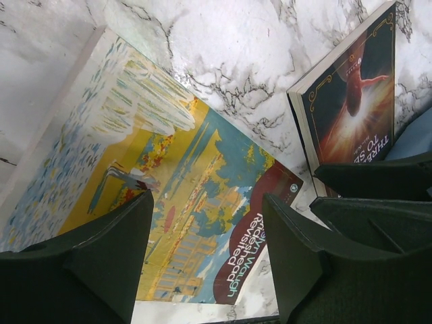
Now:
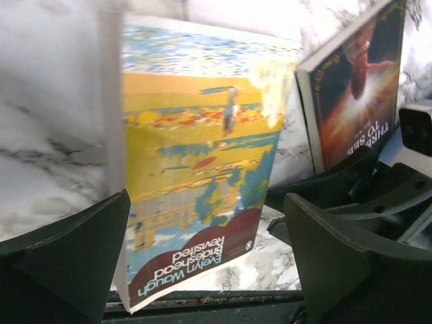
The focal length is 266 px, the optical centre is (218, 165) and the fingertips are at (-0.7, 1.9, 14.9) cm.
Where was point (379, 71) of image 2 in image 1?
[373, 86]
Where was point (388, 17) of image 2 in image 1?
[378, 33]
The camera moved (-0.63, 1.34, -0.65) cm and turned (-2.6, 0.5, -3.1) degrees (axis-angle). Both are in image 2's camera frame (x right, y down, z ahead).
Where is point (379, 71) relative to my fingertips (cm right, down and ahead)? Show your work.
In image 1: (373, 86)
Lens distortion: small
With the camera's turn undone = (373, 86) rotated by (2.6, -0.5, 3.1) degrees = (376, 82)
Shift in y = 82 − 71 = 11 px
Pixels from centre = 82 − 165 = -83 px
Depth = (focal length × move down − pixels from centre × move ahead) / shift = (266 × 1.34 − (-83) × (-0.65)) / 11 = (356.44 − 53.95) / 11 = 302.49 / 11 = 27.5 cm
Right of the camera ≈ 16.9 cm
Down from the camera ≈ -9.8 cm
From the fingertips = (right, down, depth) − fingertips = (16.9, -9.8, 27.5) − (-0.7, 1.9, 14.9) = (17.6, -11.7, 12.6) cm
Would the fingertips close on that exact spot? no
